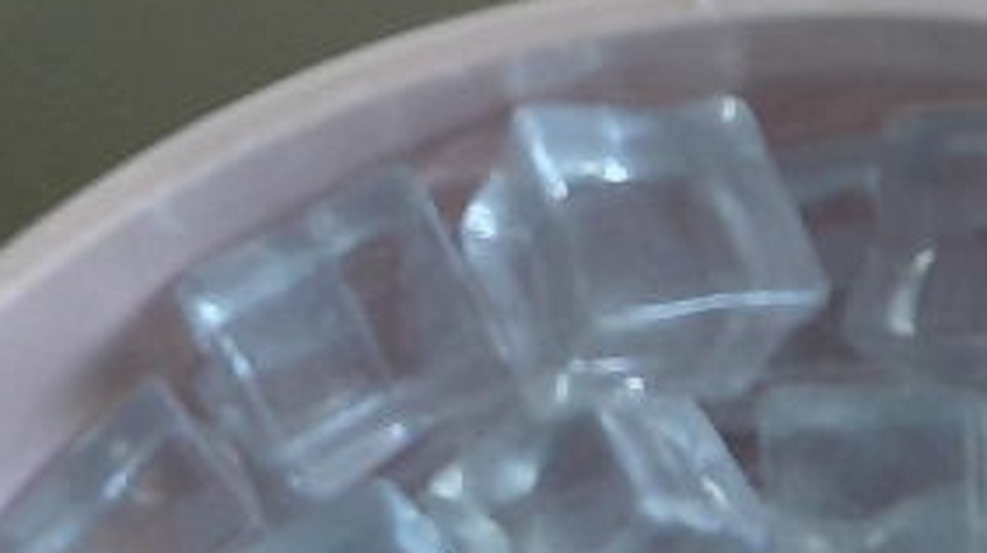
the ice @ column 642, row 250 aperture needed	30 mm
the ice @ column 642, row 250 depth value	143 mm
